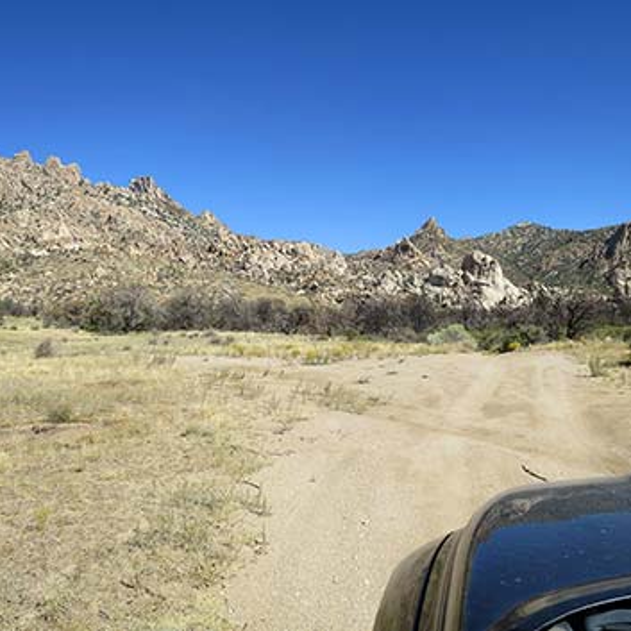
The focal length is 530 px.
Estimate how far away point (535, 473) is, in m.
6.828
